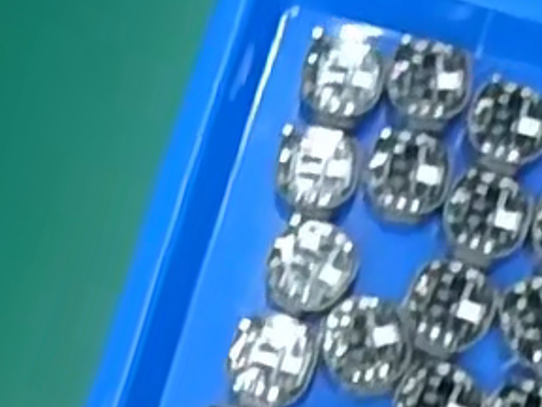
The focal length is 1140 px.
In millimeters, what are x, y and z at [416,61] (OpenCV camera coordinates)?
(44, -43, 347)

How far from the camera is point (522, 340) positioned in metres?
0.33

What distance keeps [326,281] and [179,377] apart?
0.05 meters

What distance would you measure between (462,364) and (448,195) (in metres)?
0.05

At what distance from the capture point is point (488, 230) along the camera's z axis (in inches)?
13.14

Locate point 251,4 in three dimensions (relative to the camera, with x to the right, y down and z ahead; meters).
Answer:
(-0.006, -0.059, 0.342)

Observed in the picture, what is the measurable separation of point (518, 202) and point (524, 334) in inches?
1.56

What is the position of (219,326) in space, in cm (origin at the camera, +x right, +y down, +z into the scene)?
(-1.5, 3.6, 33.1)

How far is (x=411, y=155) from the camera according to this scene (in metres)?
0.34

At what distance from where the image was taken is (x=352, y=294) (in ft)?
1.08

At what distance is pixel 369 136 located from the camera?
1.121 ft

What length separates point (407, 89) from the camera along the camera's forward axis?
345 mm

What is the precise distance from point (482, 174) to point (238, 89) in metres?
0.08

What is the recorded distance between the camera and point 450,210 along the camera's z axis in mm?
336

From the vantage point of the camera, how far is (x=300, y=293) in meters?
0.33

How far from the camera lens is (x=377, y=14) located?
35.0cm

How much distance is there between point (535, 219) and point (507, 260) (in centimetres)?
1.5

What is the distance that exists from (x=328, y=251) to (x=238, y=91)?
5.6cm
